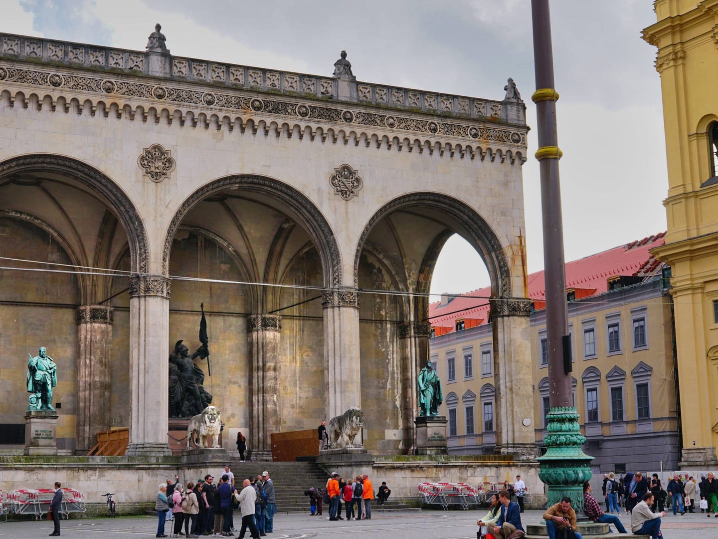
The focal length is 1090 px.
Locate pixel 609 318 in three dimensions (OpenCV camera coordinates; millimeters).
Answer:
(11550, 2266, 50516)

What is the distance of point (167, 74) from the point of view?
101 ft

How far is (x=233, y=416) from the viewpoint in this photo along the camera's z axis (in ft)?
122

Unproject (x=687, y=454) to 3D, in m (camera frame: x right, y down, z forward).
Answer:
(11.75, 6.63, 39.27)

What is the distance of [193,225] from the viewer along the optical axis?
36.9m

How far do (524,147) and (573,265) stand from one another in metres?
23.5

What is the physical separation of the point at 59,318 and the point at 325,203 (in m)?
9.60

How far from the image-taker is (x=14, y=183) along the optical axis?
32.8 m

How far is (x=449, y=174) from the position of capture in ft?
114

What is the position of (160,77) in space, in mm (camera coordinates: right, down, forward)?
(-5669, -5486, 30783)

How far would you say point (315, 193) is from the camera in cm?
3276

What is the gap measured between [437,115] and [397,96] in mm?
1454

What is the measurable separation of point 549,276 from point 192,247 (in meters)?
24.4

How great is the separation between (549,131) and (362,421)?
18.5m

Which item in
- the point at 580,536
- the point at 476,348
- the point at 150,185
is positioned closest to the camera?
the point at 580,536

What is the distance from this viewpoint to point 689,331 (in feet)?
130

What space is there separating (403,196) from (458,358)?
2854 cm

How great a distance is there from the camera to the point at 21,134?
95.1 feet

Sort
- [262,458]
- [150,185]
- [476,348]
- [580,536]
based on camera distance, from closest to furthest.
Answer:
[580,536] < [150,185] < [262,458] < [476,348]

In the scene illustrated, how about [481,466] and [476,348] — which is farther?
[476,348]

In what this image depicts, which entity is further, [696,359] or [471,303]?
[471,303]

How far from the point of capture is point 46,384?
2961 cm

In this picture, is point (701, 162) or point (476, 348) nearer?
point (701, 162)
